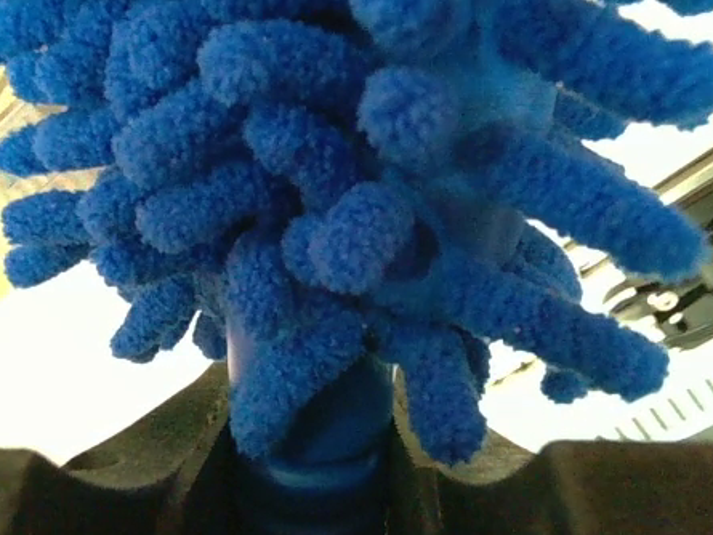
> What distance is the blue duster at (334, 122) from the camera at?
[A] 6 cm
[B] 3 cm
[A]
> Is the spot at (422, 236) nearer than 4.2 cm to the camera or not?
[A] Yes
[B] No
[B]
> I'd like to know which is nearer the camera: the spot at (66, 298) or the spot at (470, 317).
[A] the spot at (66, 298)
[B] the spot at (470, 317)
[B]
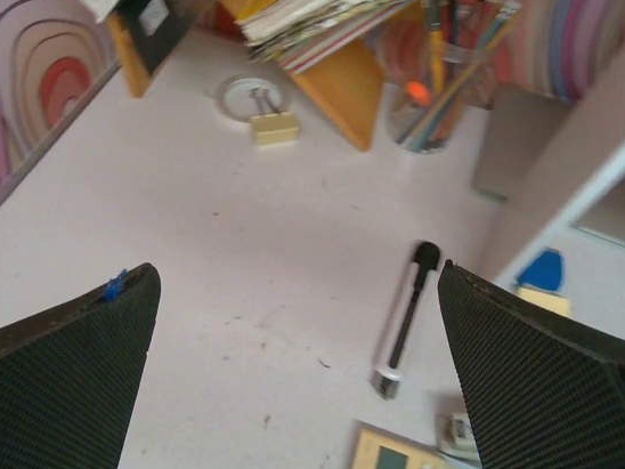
> What distance is the binder clip at (273, 127) from the camera at?
[A] 127 cm
[B] 82 cm
[C] 52 cm
[D] 33 cm
[C]
> Is the spot at (459, 314) nearer than 22 cm to the camera or not?
[A] No
[B] Yes
[B]
> I'd like to know which is nearer the camera: the spot at (262, 17) or the spot at (345, 231).
[A] the spot at (345, 231)
[B] the spot at (262, 17)
[B]
